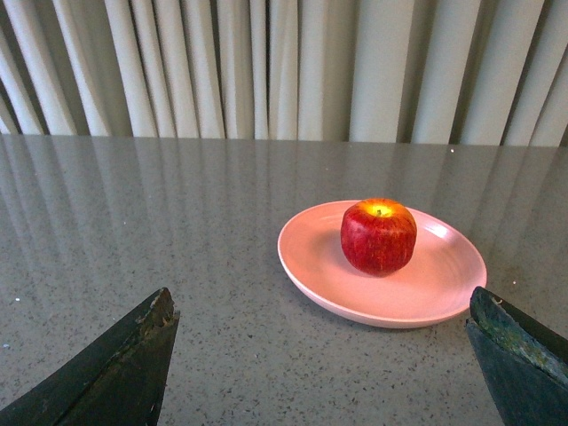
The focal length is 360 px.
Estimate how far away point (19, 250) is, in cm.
37.8
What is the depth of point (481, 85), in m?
0.678
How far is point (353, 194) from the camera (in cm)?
51.7
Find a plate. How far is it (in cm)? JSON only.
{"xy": [427, 294], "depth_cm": 32.6}
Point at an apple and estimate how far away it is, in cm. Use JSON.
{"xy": [378, 236], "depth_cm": 31.0}
